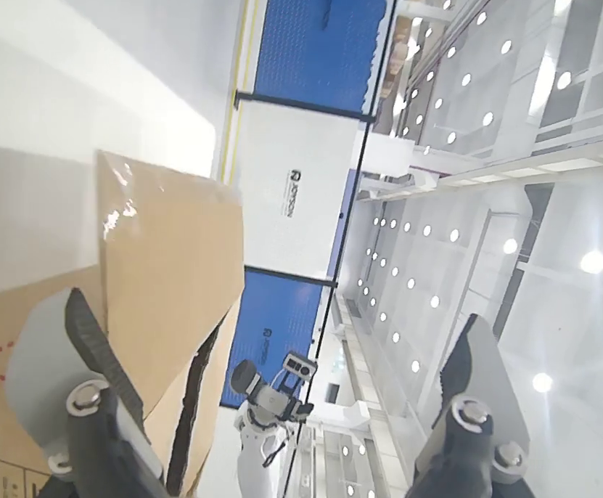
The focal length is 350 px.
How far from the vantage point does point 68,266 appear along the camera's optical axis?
0.313m

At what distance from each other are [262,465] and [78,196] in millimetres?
559

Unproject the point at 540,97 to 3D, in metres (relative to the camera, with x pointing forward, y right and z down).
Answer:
(4.867, 3.159, -1.993)

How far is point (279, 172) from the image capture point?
3024 millimetres

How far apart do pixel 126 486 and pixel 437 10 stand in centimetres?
705.5

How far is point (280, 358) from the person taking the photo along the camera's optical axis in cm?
332.4

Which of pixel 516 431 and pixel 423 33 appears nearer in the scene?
pixel 516 431

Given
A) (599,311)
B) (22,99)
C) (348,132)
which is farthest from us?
(599,311)

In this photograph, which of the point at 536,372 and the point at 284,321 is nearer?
the point at 284,321

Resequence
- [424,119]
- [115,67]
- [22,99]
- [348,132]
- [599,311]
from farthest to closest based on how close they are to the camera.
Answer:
[424,119] → [599,311] → [348,132] → [115,67] → [22,99]

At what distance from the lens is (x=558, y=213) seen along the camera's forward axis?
15.404 feet

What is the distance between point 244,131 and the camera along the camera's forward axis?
9.852 ft

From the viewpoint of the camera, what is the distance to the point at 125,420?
7.4 cm

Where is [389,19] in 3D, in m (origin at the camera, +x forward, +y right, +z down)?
(2.891, 0.670, -1.744)

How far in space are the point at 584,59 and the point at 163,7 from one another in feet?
16.668

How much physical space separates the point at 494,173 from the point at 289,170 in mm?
3565

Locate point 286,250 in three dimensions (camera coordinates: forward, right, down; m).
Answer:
(3.134, -0.130, 0.019)

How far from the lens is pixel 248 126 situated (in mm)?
2998

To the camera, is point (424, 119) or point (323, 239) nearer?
point (323, 239)

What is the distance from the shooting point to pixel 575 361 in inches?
154.68

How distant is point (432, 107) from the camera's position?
250.07 inches

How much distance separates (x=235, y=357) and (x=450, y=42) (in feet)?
19.649

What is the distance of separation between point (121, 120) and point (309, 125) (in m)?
2.730
